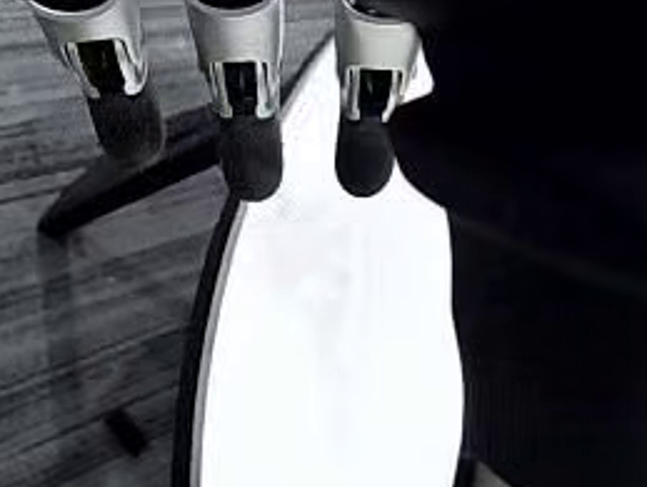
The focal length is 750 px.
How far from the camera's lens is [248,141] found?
0.660 ft

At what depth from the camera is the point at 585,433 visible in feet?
0.197

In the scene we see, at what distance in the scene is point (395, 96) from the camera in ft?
0.543

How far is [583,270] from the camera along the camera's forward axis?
5.6 centimetres

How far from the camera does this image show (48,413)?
26.91 inches

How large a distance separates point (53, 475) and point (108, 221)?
235mm

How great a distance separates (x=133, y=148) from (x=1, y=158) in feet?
1.792

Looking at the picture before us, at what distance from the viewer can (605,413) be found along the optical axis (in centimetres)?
5.9

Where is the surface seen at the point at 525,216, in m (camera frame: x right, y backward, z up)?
(0.016, -0.058, 0.002)

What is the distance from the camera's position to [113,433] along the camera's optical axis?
71.5 centimetres

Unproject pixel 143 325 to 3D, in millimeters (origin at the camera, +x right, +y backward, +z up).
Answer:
(-173, -745, -82)

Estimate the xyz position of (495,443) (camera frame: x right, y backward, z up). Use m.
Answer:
(0.016, -0.068, -0.019)

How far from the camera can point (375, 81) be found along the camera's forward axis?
0.165 metres

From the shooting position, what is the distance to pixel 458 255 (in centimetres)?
6.7

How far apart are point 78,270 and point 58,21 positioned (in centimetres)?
59.6
